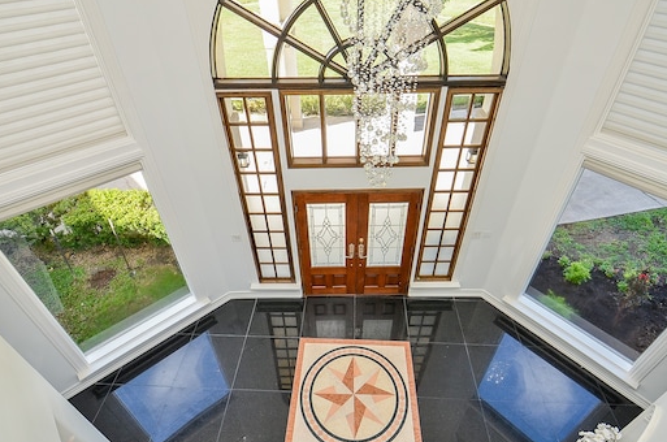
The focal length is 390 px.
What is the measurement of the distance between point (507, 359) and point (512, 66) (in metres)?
3.80

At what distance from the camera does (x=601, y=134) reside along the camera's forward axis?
405 cm

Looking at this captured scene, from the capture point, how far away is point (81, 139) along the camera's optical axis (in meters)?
4.03

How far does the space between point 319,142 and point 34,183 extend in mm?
2969

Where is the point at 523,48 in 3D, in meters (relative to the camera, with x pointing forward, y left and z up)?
(3.97, -1.95, 1.75)

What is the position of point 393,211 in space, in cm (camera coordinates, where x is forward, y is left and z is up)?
(547, -85, 13)

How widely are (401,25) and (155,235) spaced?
14.1 feet

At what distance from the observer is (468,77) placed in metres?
4.24

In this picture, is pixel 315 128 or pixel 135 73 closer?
pixel 135 73

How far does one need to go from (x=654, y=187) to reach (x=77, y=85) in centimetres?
577

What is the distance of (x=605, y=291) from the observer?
548cm

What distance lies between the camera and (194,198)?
16.6 feet

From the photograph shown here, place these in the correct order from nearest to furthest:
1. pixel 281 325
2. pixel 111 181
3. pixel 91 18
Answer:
1. pixel 91 18
2. pixel 111 181
3. pixel 281 325

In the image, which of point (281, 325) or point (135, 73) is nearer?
point (135, 73)

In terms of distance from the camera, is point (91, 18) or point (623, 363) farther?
point (623, 363)

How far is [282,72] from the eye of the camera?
431 centimetres

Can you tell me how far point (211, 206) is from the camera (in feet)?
17.0

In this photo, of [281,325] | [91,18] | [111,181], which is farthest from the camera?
[281,325]

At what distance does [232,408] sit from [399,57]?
4502 millimetres

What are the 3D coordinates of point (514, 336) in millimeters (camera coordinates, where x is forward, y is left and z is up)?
(5578, -2686, -1715)

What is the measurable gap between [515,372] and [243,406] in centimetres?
365

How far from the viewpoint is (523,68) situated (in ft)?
13.4

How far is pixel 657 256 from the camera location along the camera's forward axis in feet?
15.8
